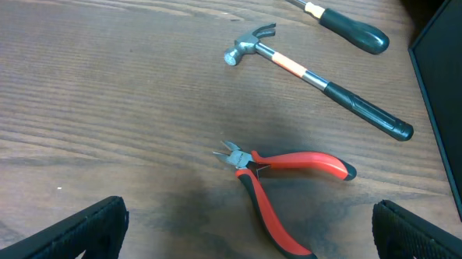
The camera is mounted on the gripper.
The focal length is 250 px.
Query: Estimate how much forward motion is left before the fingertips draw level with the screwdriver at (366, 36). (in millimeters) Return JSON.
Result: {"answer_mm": 199}
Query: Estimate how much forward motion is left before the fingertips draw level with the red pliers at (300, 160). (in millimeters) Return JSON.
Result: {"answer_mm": 90}
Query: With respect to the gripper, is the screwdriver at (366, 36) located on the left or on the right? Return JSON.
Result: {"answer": "right"}
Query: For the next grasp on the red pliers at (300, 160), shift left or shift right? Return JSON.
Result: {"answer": "right"}
